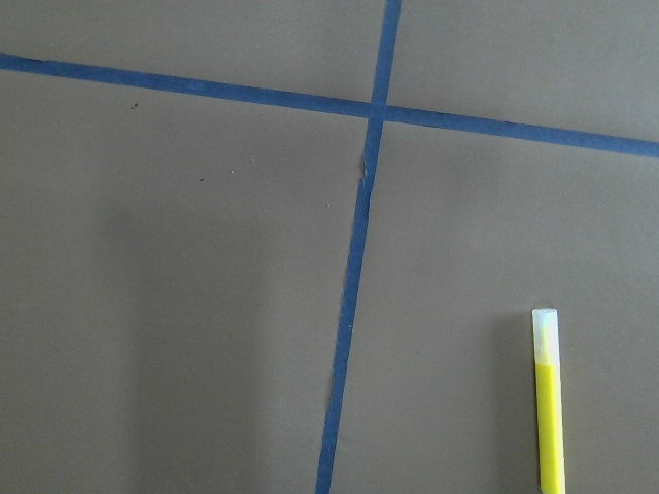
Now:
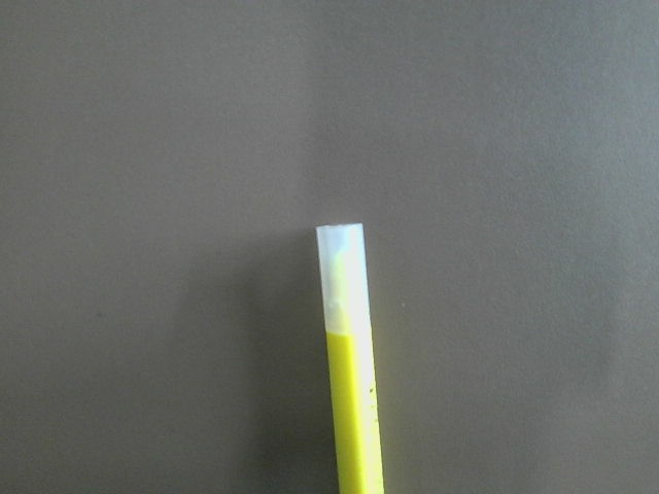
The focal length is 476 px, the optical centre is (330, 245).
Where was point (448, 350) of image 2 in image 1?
[594, 372]
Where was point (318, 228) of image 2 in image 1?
[533, 311]
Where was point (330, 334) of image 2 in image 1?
[538, 364]
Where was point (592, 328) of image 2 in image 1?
out of view
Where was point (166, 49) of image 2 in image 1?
[455, 220]
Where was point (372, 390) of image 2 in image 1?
[558, 393]
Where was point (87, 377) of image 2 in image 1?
[407, 384]
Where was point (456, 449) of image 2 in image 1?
[597, 424]
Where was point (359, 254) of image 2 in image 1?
[554, 325]
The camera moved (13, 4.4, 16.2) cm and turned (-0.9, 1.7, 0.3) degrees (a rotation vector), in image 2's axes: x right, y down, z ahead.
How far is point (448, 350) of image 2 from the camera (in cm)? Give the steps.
Match in image 1: (594, 372)
Lens distortion: small
Corrected for the turn = (594, 372) rotated by (0.9, -1.7, -0.3) degrees = (575, 361)
Disparity in x = 575 - 448 = 127 px
Pixels from centre = 575 - 330 = 245 px
Depth = (focal length × move right - pixels from centre × move ahead) / disparity = (476 × 13 - 245 × 16.2) / 127 = (6188 - 3969) / 127 = 2219 / 127 = 17.5 cm
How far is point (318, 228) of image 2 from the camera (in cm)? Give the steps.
Match in image 1: (533, 311)
Lens distortion: small
Corrected for the turn = (533, 311) rotated by (0.9, -1.7, -0.3) degrees = (516, 302)
Disparity in x = 516 - 318 = 198 px
Pixels from centre = 516 - 330 = 186 px
Depth = (focal length × move right - pixels from centre × move ahead) / disparity = (476 × 13 - 186 × 16.2) / 198 = (6188 - 3013.2) / 198 = 3174.8 / 198 = 16.0 cm
